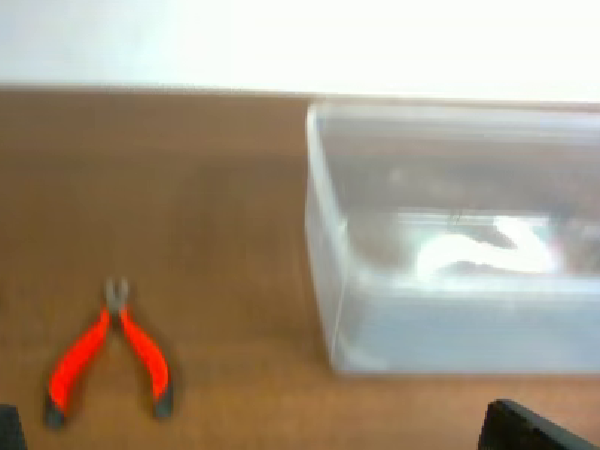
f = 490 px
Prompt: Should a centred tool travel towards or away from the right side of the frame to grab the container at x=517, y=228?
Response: Towards.

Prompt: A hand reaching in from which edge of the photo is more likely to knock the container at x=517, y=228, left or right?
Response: Right.

